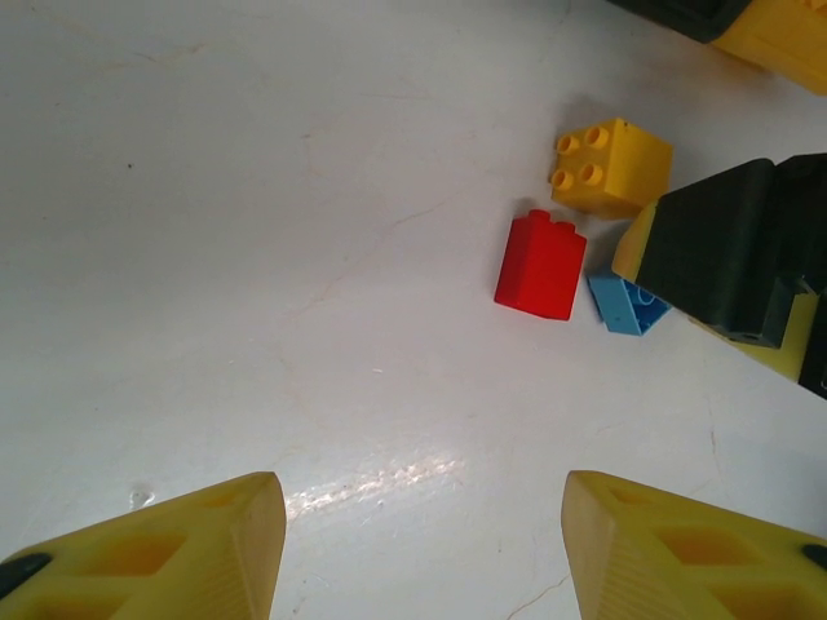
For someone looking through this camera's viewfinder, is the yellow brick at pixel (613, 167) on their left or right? right
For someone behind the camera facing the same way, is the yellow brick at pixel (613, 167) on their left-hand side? no
